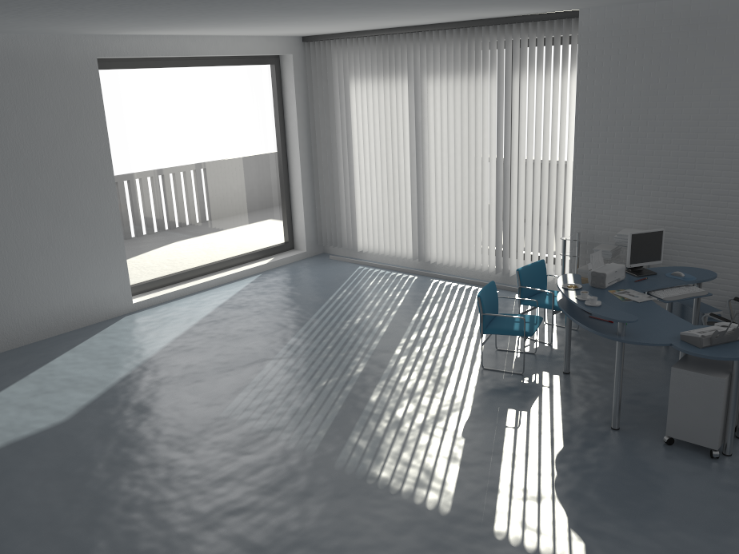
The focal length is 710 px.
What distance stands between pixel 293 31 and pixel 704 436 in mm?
6627

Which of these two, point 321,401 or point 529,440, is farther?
point 321,401

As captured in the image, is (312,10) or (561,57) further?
(561,57)

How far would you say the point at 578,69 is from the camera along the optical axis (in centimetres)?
763

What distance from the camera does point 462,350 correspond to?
7.00 meters

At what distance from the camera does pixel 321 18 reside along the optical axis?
707cm

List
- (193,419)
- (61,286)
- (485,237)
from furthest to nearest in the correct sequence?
(485,237)
(61,286)
(193,419)

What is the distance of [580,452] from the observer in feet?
16.6

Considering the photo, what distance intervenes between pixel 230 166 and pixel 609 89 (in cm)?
507

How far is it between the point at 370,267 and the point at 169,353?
3667 millimetres

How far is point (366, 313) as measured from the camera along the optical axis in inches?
323

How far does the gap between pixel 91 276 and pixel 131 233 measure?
91 centimetres

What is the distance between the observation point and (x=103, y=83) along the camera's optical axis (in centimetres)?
829

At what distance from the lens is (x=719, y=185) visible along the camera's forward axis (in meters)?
7.00

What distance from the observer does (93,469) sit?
5117 millimetres

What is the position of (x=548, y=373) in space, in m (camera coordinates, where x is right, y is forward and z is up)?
(1.61, 6.38, -0.87)

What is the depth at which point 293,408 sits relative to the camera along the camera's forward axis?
593 centimetres

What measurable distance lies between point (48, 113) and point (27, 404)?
125 inches

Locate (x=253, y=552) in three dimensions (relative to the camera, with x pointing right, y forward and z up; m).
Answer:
(-0.68, 4.14, -1.62)

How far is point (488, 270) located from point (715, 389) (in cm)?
456

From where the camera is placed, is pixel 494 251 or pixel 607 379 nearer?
pixel 607 379

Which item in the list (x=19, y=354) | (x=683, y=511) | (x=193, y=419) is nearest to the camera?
(x=683, y=511)

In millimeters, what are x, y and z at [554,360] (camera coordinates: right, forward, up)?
(1741, 6673, -783)
